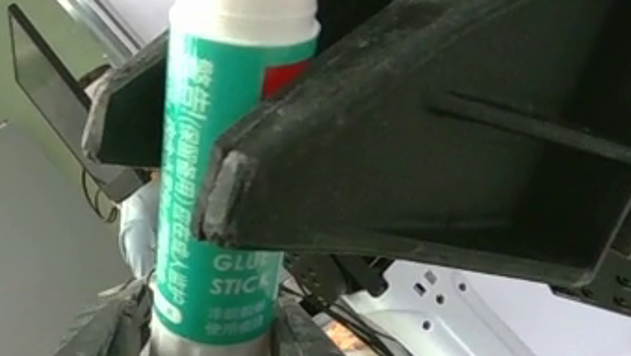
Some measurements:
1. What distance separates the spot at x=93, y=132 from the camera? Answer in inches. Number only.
4.5
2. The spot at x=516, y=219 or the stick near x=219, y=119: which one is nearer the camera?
stick near x=219, y=119
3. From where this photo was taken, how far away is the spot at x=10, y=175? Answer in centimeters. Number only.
254.7
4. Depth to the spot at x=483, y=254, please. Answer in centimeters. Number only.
13.3
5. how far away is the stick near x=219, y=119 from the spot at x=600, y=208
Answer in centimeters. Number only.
7.2
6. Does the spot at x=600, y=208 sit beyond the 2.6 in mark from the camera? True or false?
true
